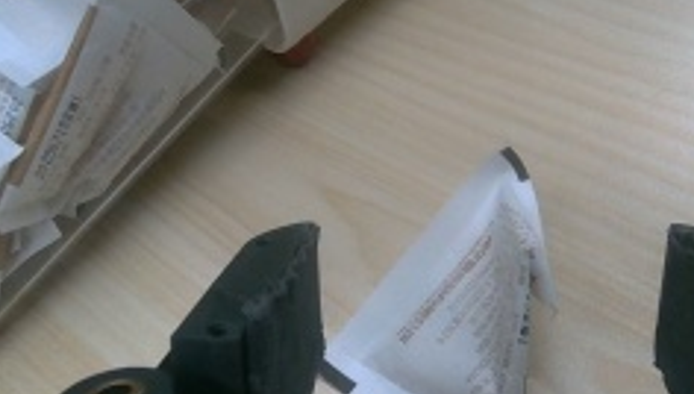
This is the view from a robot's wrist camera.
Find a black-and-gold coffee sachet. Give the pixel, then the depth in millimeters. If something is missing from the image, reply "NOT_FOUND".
NOT_FOUND
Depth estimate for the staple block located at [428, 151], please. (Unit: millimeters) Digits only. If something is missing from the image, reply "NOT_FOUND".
NOT_FOUND
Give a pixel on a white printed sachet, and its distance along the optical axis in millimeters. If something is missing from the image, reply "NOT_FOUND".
[457, 336], 137 mm
